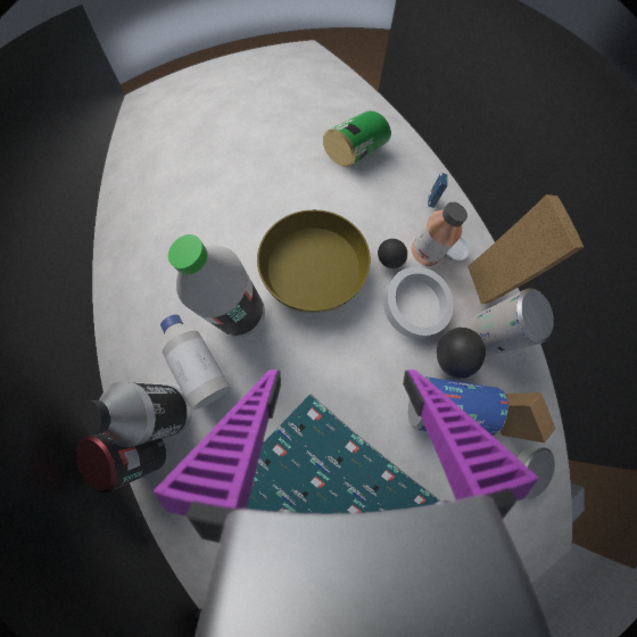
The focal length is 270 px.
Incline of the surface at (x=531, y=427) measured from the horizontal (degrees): 89 deg
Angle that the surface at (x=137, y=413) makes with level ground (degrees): 55 deg
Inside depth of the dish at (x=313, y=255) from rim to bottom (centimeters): 3.3 centimetres
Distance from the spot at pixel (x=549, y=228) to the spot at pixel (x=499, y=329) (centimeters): 13.5 centimetres
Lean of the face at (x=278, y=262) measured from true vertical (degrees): 90 deg
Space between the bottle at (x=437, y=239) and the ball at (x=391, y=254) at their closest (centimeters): 1.9 centimetres
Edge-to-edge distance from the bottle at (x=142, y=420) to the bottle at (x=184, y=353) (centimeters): 1.2 centimetres
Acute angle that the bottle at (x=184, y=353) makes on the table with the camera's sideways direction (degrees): 55 deg
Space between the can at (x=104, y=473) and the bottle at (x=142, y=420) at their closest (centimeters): 0.6 centimetres
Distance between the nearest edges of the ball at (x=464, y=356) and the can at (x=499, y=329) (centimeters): 0.5 centimetres
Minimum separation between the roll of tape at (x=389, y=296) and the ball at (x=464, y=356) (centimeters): 0.7 centimetres
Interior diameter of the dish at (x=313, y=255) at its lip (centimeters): 14.1 centimetres
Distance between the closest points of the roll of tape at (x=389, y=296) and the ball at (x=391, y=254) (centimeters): 0.6 centimetres
